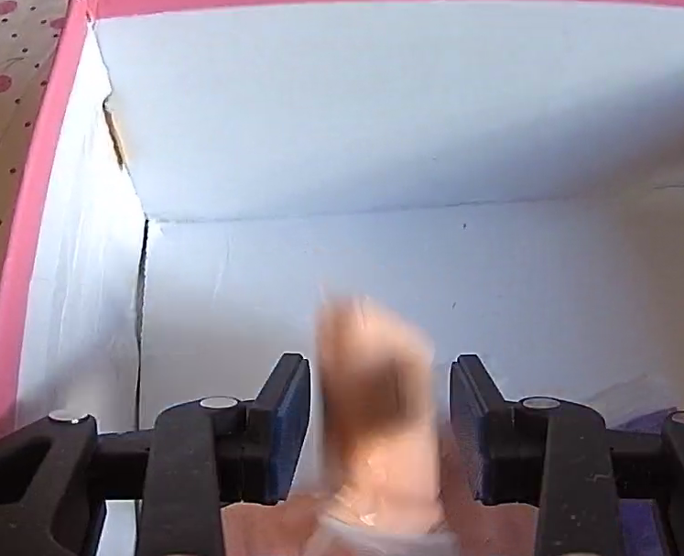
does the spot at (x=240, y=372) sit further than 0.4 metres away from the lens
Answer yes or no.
No.
